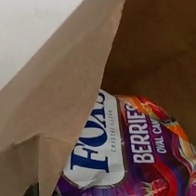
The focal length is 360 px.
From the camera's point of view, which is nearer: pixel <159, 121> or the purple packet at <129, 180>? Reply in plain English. It's the purple packet at <129, 180>.
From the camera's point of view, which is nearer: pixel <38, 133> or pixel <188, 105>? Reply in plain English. It's pixel <38, 133>.
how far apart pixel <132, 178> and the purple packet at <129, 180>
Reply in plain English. approx 0.2cm
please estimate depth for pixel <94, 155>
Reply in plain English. The depth is 17.5cm.
